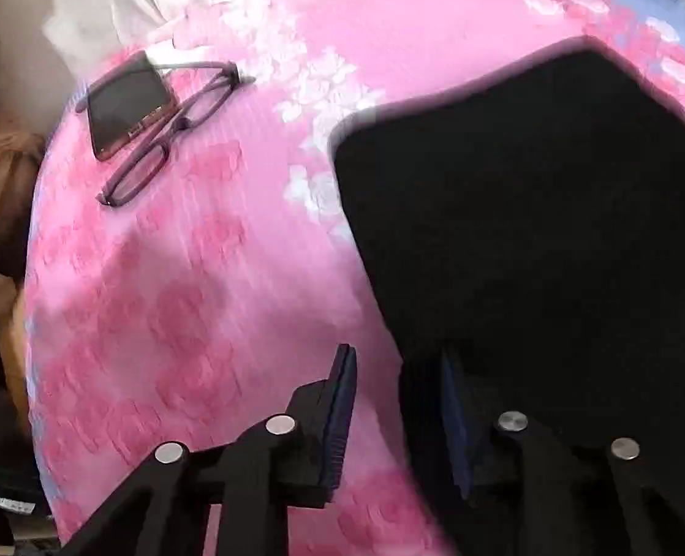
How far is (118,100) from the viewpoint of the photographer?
9.97 inches

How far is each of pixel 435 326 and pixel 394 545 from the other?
0.072 meters

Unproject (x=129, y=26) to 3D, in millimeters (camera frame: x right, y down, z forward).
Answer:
(-267, -288, 321)

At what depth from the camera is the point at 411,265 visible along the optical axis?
0.417ft

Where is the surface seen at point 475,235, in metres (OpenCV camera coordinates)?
(0.046, -0.015, 0.126)

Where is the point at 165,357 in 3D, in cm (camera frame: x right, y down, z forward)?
(-7.3, 3.3, 14.0)

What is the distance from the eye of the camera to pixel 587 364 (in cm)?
9.7

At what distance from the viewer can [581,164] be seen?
0.128 metres

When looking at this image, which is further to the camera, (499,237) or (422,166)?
(422,166)

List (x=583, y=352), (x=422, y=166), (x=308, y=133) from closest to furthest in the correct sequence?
(x=583, y=352) → (x=422, y=166) → (x=308, y=133)

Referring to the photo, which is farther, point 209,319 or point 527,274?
point 209,319

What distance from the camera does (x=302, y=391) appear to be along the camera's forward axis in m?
0.094

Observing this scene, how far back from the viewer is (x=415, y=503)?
9.9 cm

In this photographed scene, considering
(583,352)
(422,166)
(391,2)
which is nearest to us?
(583,352)

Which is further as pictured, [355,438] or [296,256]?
[296,256]

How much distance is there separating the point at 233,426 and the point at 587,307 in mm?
126

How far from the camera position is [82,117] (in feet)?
0.880

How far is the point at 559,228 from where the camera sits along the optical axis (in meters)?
0.118

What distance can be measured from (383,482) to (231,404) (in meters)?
0.058

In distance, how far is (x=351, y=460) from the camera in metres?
0.109

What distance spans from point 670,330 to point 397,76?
7.12 inches

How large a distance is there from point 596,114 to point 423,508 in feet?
0.600

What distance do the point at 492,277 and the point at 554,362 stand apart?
0.035 metres
